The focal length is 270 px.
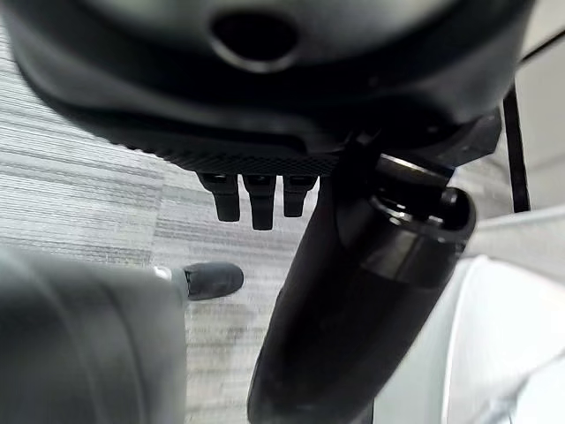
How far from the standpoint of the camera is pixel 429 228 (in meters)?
0.06

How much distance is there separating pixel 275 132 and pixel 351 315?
52 millimetres

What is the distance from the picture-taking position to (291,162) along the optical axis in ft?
0.26

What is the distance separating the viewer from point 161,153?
0.07 m

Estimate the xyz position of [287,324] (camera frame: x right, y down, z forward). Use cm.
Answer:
(-0.3, 3.5, 9.1)

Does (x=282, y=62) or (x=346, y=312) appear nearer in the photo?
(x=282, y=62)

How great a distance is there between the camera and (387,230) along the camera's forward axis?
64mm

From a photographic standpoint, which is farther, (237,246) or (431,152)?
(237,246)

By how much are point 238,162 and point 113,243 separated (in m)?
0.53

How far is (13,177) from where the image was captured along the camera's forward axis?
46.1 centimetres

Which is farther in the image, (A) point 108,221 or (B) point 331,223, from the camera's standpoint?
(A) point 108,221

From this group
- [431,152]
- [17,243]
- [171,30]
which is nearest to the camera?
[171,30]

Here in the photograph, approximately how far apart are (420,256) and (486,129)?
0.04 m

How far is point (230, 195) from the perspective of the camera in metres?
0.13

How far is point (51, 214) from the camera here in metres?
0.47

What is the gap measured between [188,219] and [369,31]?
54.2cm

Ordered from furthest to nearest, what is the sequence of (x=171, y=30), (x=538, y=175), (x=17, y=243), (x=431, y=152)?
(x=538, y=175)
(x=17, y=243)
(x=431, y=152)
(x=171, y=30)

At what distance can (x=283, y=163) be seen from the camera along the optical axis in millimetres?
79

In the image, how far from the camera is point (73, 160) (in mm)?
493

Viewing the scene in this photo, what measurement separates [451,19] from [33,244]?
0.64 metres

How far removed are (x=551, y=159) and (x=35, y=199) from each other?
1.35 m

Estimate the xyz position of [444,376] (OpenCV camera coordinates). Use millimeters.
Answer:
(186, 192, 334)

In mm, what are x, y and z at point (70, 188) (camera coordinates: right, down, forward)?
(-410, -61, 487)
